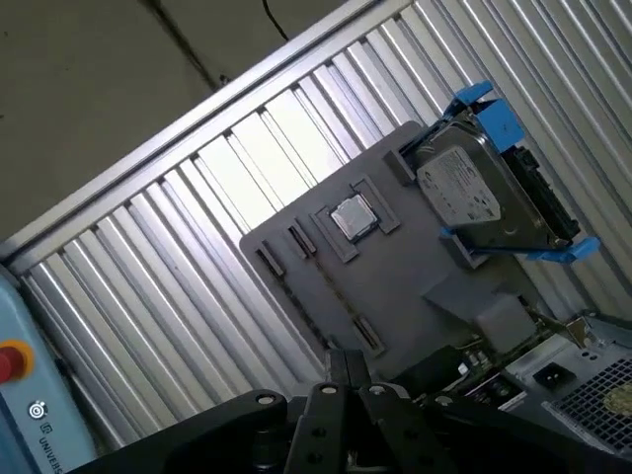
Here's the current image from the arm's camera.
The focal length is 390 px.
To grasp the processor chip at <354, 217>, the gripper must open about 0.033 m.
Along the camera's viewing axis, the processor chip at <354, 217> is 0.358 m out.
